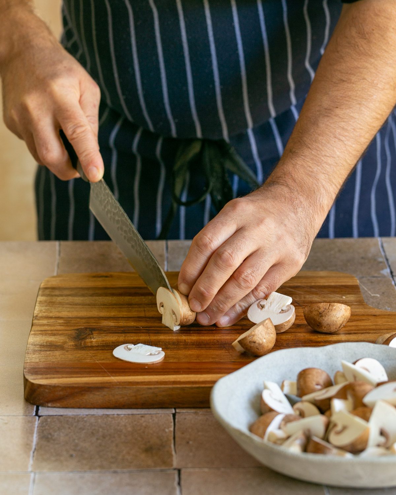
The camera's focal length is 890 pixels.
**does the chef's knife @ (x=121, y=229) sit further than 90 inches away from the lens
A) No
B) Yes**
A

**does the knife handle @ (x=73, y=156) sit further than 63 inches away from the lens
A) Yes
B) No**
B

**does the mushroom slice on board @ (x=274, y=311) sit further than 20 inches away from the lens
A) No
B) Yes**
B

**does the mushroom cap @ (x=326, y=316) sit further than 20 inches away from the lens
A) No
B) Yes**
B

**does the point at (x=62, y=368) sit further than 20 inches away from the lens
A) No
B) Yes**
B

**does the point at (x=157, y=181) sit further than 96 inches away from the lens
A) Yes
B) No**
B

